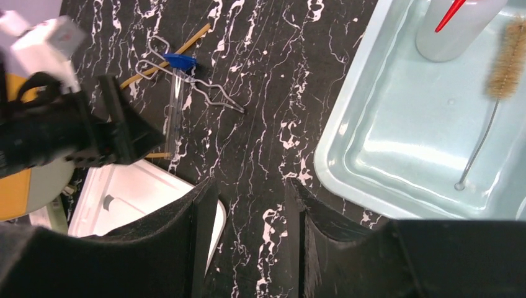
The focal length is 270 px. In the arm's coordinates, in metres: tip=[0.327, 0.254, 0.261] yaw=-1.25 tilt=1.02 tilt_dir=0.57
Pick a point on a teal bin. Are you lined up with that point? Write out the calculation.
Teal bin: pixel (404, 142)
Spot straight below the gripper: (320, 180)
Error right in the image ≈ 0.107 m
Error up in the image ≈ 0.047 m
Image right, in the arm's axes = (cos(yaw), sin(yaw)) = (cos(-1.25), sin(-1.25)) = (0.315, -0.949)
Image up, in the arm's axes = (-sin(yaw), cos(yaw)) = (0.949, 0.315)
Move = error right × image right + error up × image up = 0.107 × (0.315, -0.949) + 0.047 × (0.949, 0.315) = (0.078, -0.087) m
Goal = tip + move = (0.327, 0.254) + (0.078, -0.087) = (0.405, 0.167) m
Distance to move = √(0.078² + (-0.087)²) = 0.117 m
Lined up (within 0.02 m)? 0.117 ≥ 0.02, so no
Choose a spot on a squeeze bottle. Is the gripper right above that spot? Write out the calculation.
Squeeze bottle: pixel (453, 35)
Spot straight below the gripper: (320, 180)
Error right in the image ≈ 0.151 m
Error up in the image ≈ 0.148 m
Image right, in the arm's axes = (cos(yaw), sin(yaw)) = (cos(-1.25), sin(-1.25)) = (0.315, -0.949)
Image up, in the arm's axes = (-sin(yaw), cos(yaw)) = (0.949, 0.315)
Move = error right × image right + error up × image up = 0.151 × (0.315, -0.949) + 0.148 × (0.949, 0.315) = (0.188, -0.097) m
Goal = tip + move = (0.327, 0.254) + (0.188, -0.097) = (0.515, 0.157) m
Distance to move = √(0.188² + (-0.097)²) = 0.212 m
Lined up (within 0.02 m)? 0.212 ≥ 0.02, so no
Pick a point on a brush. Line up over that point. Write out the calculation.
Brush: pixel (505, 59)
Spot straight below the gripper: (320, 180)
Error right in the image ≈ 0.216 m
Error up in the image ≈ 0.135 m
Image right, in the arm's axes = (cos(yaw), sin(yaw)) = (cos(-1.25), sin(-1.25)) = (0.315, -0.949)
Image up, in the arm's axes = (-sin(yaw), cos(yaw)) = (0.949, 0.315)
Move = error right × image right + error up × image up = 0.216 × (0.315, -0.949) + 0.135 × (0.949, 0.315) = (0.196, -0.162) m
Goal = tip + move = (0.327, 0.254) + (0.196, -0.162) = (0.523, 0.092) m
Distance to move = √(0.196² + (-0.162)²) = 0.254 m
Lined up to begin with (within 0.02 m)? 0.254 ≥ 0.02, so no
